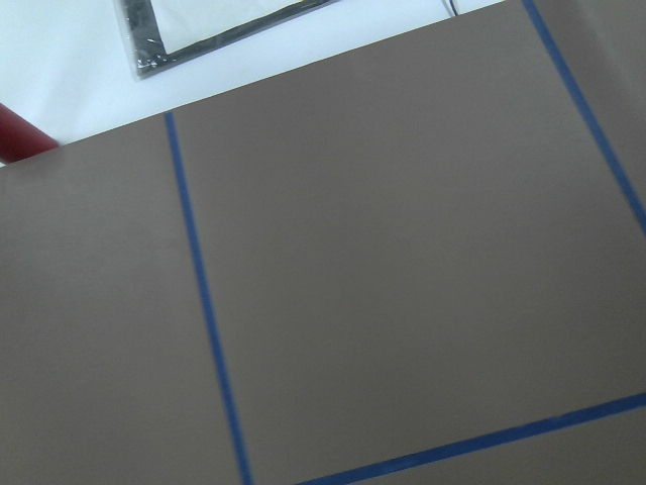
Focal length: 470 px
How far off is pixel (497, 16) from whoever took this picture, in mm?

about 487 millimetres

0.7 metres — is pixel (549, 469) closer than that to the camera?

yep

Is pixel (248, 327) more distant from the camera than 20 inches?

nope

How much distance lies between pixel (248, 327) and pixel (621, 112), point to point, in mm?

about 403 millimetres

